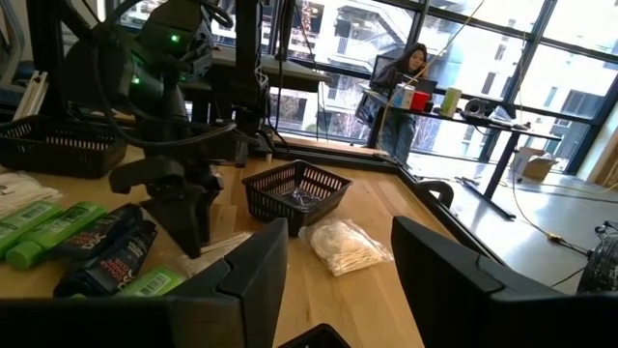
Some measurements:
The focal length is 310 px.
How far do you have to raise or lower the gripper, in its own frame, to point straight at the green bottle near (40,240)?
11.0 cm down
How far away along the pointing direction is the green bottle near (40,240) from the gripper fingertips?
Around 16.3 cm
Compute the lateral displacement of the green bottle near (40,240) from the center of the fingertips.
27.8 cm to the left
